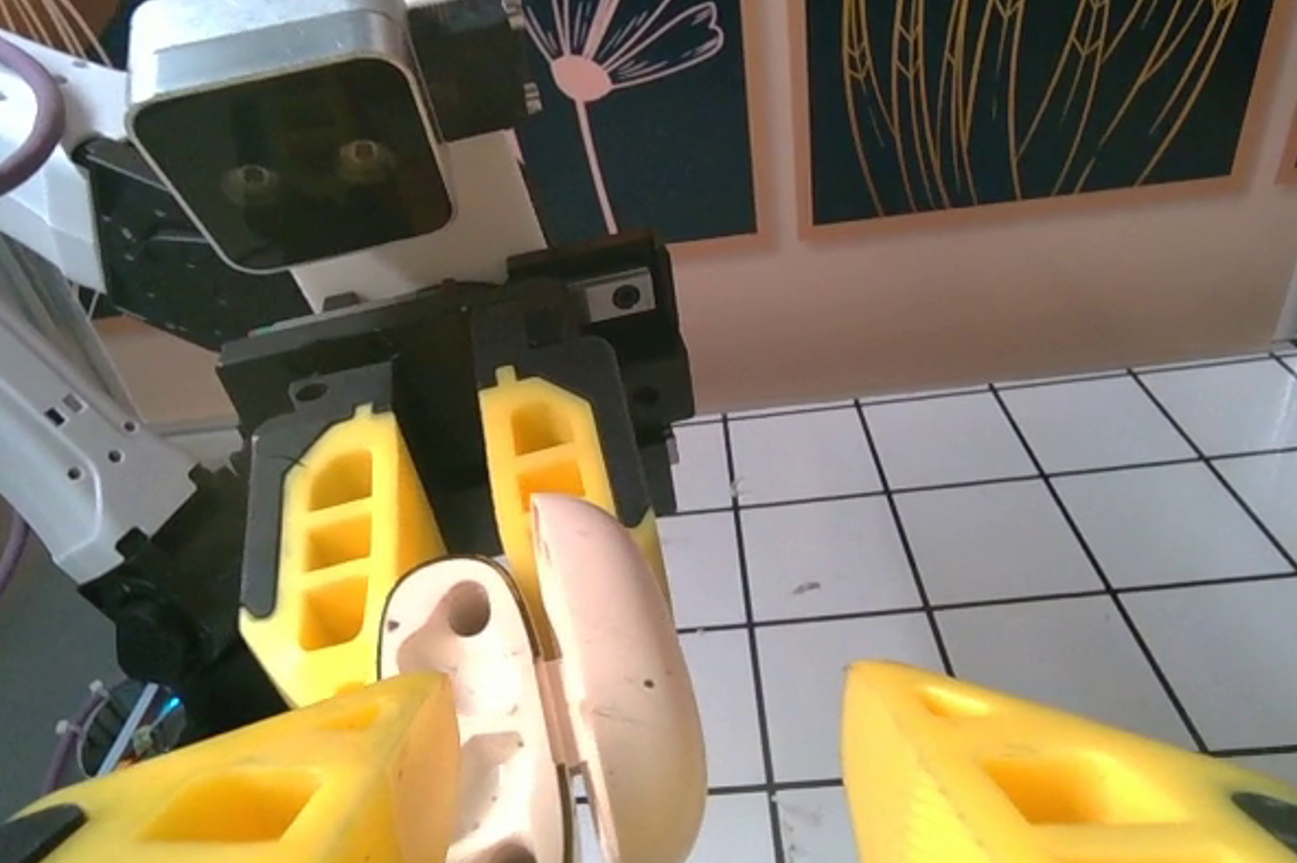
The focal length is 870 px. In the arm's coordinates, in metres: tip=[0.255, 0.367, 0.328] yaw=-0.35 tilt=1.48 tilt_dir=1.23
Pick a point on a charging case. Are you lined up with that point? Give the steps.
Charging case: pixel (605, 712)
Going straight down, the gripper lands at: (656, 781)
Error right in the image: about -0.005 m
Error up in the image: about 0.006 m
Image right, in the arm's axes = (cos(yaw), sin(yaw)) = (cos(-0.35), sin(-0.35)) = (0.939, -0.343)
Image up, in the arm's axes = (-sin(yaw), cos(yaw)) = (0.343, 0.939)
Move = error right * image right + error up * image up = -0.005 * (0.939, -0.343) + 0.006 * (0.343, 0.939) = (-0.003, 0.007) m
Target = tip + move = (0.255, 0.367) + (-0.003, 0.007) = (0.252, 0.374) m
Length of the move = sqrt((-0.003)^2 + 0.007^2) = 0.008 m
Lined up (within 0.02 m)? 0.008 < 0.02, so yes
